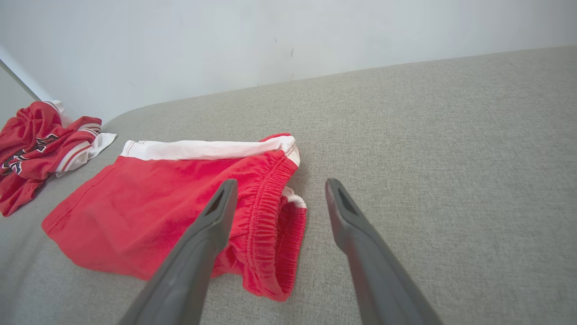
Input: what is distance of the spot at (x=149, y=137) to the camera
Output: 0.367 metres.
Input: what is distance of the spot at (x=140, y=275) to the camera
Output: 0.188 metres.
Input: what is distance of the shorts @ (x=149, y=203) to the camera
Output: 0.224 metres.
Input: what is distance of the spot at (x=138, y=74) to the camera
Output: 0.703 metres.
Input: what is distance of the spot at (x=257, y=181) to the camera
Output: 0.157 metres.
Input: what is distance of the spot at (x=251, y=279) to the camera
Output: 0.137 metres.
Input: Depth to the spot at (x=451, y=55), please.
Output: 0.453 metres.
